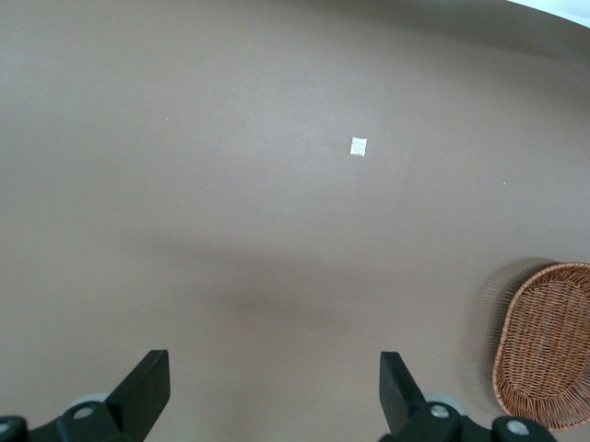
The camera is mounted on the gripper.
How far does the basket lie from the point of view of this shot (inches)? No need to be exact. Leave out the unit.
25
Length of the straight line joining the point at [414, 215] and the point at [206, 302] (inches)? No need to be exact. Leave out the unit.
15
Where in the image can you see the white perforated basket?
no white perforated basket in this image
